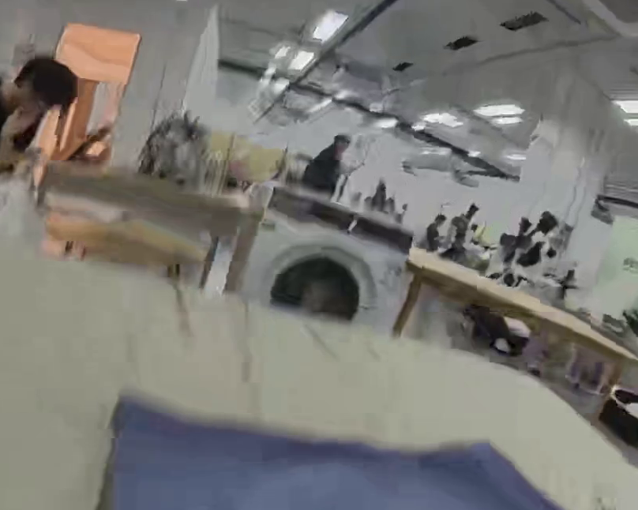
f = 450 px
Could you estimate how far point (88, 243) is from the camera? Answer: 1.61 m
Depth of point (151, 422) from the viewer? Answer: 0.43 m
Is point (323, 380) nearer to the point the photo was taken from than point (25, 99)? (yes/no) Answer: yes
